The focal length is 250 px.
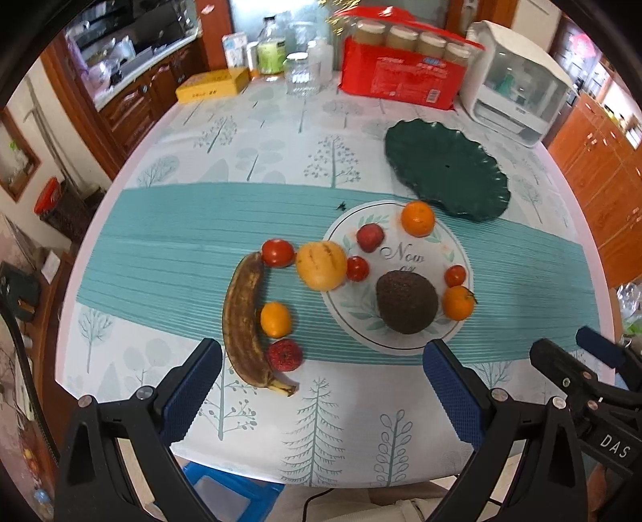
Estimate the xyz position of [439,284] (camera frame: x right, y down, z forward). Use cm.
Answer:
(14.6, 1.4, 27.8)

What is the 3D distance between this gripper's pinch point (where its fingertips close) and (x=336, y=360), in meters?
0.13

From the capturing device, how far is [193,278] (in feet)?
0.90

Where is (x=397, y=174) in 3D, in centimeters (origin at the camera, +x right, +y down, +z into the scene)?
(12.0, -15.2, 35.0)

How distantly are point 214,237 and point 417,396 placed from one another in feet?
1.02

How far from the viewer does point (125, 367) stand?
0.738 ft

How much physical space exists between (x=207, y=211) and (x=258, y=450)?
1.011 feet

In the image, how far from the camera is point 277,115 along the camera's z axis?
416 millimetres

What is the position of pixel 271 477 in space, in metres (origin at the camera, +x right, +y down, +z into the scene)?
(-0.050, 0.214, 0.188)

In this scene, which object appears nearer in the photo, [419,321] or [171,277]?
[419,321]

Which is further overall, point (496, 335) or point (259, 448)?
point (496, 335)

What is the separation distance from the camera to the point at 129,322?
248mm

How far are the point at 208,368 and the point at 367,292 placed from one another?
0.21 metres

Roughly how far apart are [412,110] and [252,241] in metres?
0.46

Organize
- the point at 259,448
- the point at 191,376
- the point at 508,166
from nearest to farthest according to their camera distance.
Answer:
the point at 191,376 → the point at 259,448 → the point at 508,166

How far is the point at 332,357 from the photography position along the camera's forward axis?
0.800 ft

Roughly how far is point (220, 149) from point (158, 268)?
0.23 metres

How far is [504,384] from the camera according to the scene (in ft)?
0.73

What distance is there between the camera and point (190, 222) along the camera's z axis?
1.012 ft

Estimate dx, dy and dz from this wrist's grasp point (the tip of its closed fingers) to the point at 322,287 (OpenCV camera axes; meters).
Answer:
(0.002, -0.020, 0.112)

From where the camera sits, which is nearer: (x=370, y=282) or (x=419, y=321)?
(x=419, y=321)

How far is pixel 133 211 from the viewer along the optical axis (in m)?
0.32

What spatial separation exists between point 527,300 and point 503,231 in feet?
0.39

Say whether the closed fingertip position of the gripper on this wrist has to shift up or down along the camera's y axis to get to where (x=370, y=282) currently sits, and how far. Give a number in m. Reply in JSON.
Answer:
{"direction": "up", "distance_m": 0.023}

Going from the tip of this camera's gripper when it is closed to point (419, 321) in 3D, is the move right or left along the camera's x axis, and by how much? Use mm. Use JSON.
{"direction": "right", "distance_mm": 94}

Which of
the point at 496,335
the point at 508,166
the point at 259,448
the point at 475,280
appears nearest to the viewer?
the point at 259,448

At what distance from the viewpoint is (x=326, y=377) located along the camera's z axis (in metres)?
0.23
